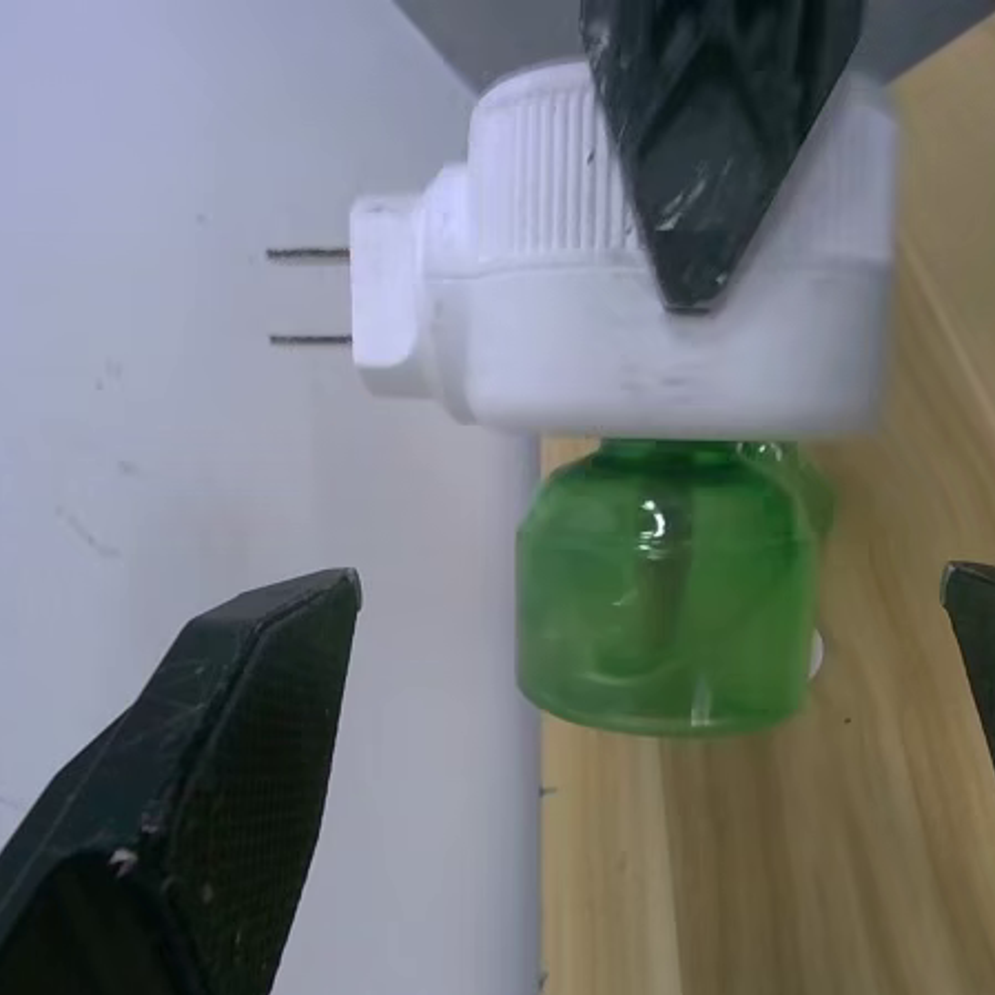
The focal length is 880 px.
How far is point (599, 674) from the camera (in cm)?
12.3
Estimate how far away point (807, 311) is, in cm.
9.8
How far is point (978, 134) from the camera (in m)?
0.36
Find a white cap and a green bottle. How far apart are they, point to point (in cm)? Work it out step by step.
White cap: at (508, 309), depth ≈ 10.5 cm
Green bottle: at (665, 555), depth ≈ 11.7 cm
Difference across the image ≈ 3.6 cm
Depth difference = 11.7 - 10.5 = 1.2 cm
Distance = sqrt(difference across the image^2 + depth difference^2) = sqrt(3.6^2 + 1.2^2) = 3.8 cm
